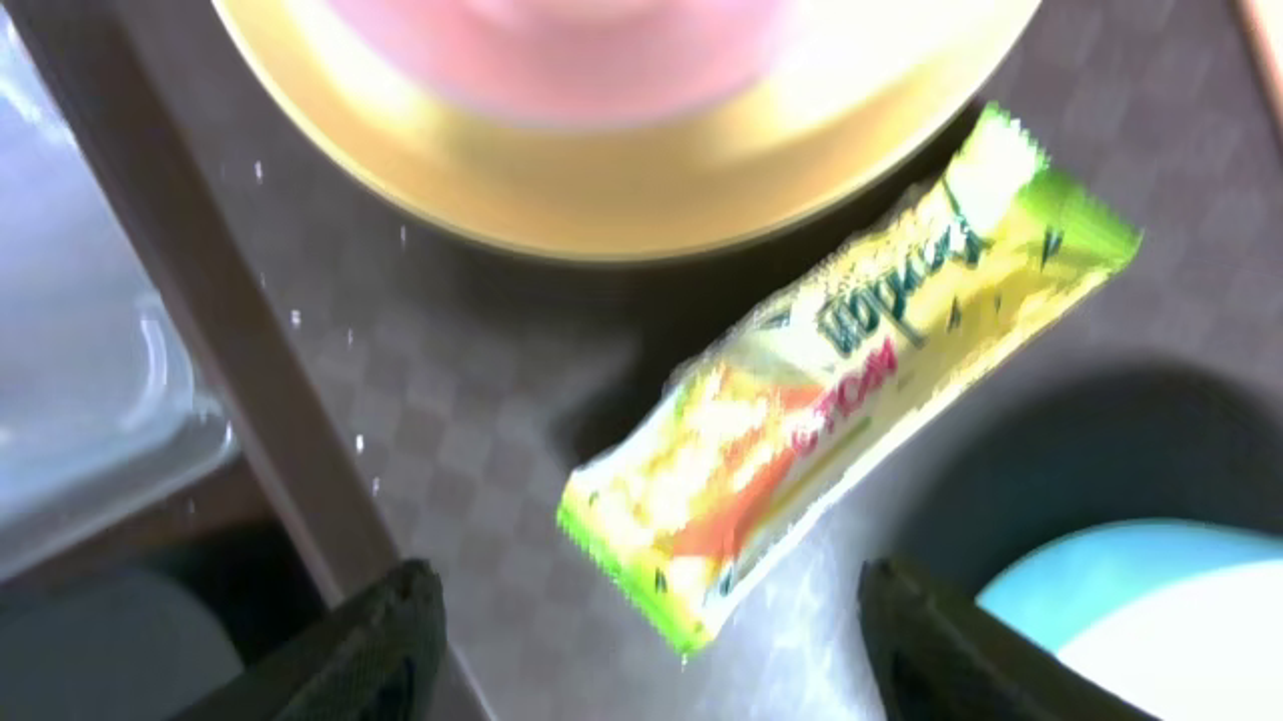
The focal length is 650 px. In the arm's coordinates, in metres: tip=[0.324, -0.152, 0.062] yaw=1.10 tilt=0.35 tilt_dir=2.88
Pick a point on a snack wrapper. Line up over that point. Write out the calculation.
Snack wrapper: at (848, 359)
Where the gripper would land: (660, 484)
Offset right in the image ≈ 0.041 m
Offset up in the image ≈ 0.029 m
Image right, in the arm's axes = (cos(yaw), sin(yaw)) = (cos(1.10), sin(1.10)) = (0.454, 0.891)
Image up, in the arm's axes = (-sin(yaw), cos(yaw)) = (-0.891, 0.454)
Move = offset right × image right + offset up × image up = 0.041 × (0.454, 0.891) + 0.029 × (-0.891, 0.454) = (-0.007, 0.050) m
Target = tip + move = (0.324, -0.152) + (-0.007, 0.050) = (0.317, -0.102) m
Length of the move = √((-0.007)² + 0.050²) = 0.050 m
Lined up to begin with (within 0.02 m)? 0.050 ≥ 0.02, so no
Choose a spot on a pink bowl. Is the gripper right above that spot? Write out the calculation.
Pink bowl: at (564, 63)
Where the gripper would land: (660, 484)
Offset right in the image ≈ -0.023 m
Offset up in the image ≈ 0.095 m
Image right, in the arm's axes = (cos(yaw), sin(yaw)) = (cos(1.10), sin(1.10)) = (0.454, 0.891)
Image up, in the arm's axes = (-sin(yaw), cos(yaw)) = (-0.891, 0.454)
Move = offset right × image right + offset up × image up = -0.023 × (0.454, 0.891) + 0.095 × (-0.891, 0.454) = (-0.095, 0.023) m
Target = tip + move = (0.324, -0.152) + (-0.095, 0.023) = (0.229, -0.129) m
Length of the move = √((-0.095)² + 0.023²) = 0.098 m
Lined up (within 0.02 m)? 0.098 ≥ 0.02, so no
